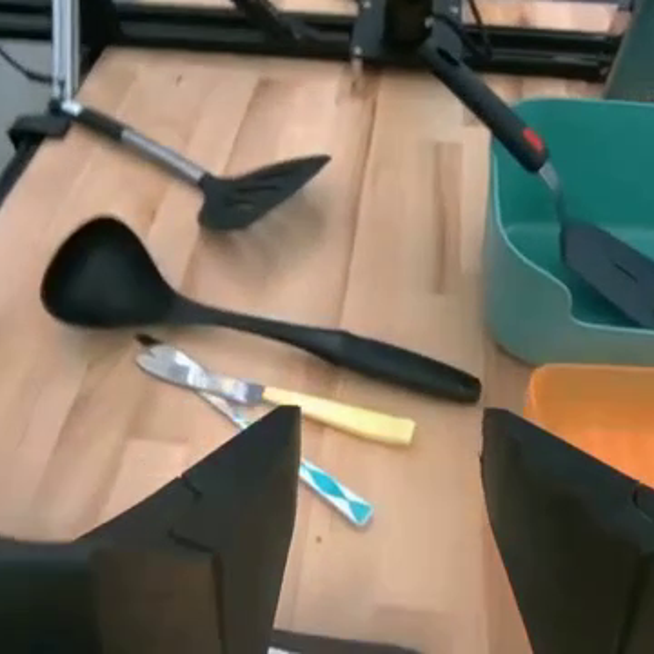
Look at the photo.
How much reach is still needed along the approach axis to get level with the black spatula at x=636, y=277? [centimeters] Close to 34.5 centimeters.
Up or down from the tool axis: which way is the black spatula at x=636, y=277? Move the gripper down.
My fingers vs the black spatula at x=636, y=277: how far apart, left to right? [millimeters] 216 millimeters right, more or less.
